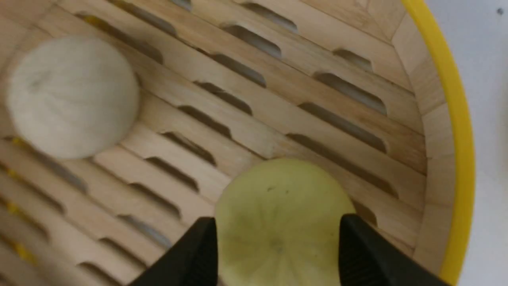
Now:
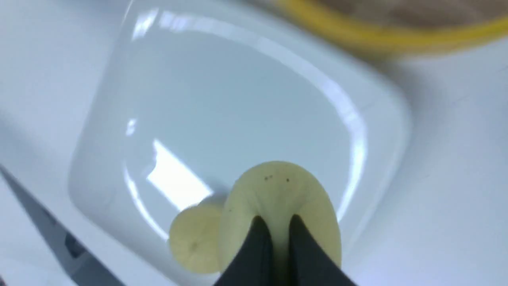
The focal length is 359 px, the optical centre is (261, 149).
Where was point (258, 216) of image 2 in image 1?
on the gripper
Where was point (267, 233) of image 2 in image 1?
on the gripper
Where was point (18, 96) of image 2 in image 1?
out of view
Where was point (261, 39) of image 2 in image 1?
out of view
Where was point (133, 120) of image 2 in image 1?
out of view
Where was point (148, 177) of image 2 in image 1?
out of view
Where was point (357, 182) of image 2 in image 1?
out of view
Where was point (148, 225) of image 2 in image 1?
out of view
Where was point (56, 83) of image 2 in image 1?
out of view
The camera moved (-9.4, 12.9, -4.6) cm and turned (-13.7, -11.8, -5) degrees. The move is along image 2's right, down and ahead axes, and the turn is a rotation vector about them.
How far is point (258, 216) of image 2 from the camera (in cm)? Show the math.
Same point in image 1: it moves with the camera, so can't triangulate
Depth by eye ~ 11.3 cm
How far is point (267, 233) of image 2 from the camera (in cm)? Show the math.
Same point in image 1: it moves with the camera, so can't triangulate
Depth by eye ~ 10.1 cm
